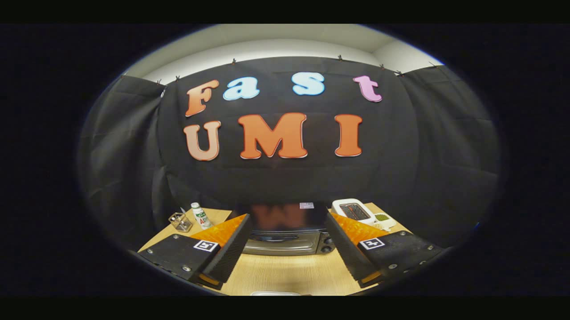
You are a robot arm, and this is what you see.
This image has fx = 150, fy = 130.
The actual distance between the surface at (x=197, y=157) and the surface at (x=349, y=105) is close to 98.5 cm.
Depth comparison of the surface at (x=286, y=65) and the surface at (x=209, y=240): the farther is the surface at (x=286, y=65).
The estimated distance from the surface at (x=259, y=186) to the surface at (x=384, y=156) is 78.6 cm.
